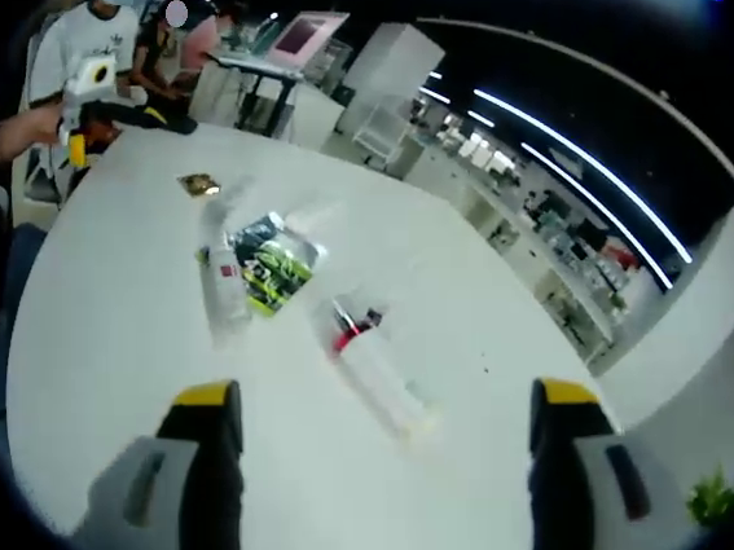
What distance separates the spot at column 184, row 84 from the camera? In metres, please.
1.35 m.
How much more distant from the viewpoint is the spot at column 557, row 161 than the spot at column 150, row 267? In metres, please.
4.05 m.
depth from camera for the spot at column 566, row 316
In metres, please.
2.92 m.
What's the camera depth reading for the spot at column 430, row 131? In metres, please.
4.91 m.
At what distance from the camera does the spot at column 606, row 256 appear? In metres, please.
3.51 m.
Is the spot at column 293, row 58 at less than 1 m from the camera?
Yes.
